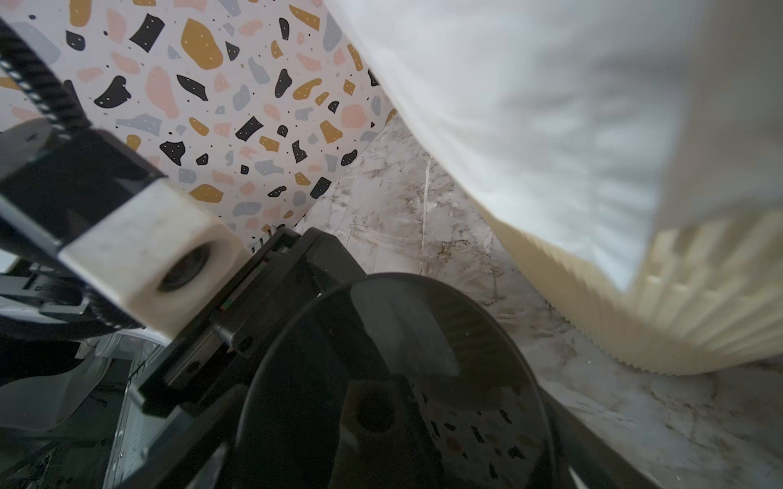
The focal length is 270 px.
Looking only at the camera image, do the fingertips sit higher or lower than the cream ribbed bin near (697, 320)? lower
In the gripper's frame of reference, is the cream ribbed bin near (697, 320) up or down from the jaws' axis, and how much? up 2.4 cm
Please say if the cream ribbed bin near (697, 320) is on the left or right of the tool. right
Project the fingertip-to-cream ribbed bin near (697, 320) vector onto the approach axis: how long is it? approx. 1.1 cm
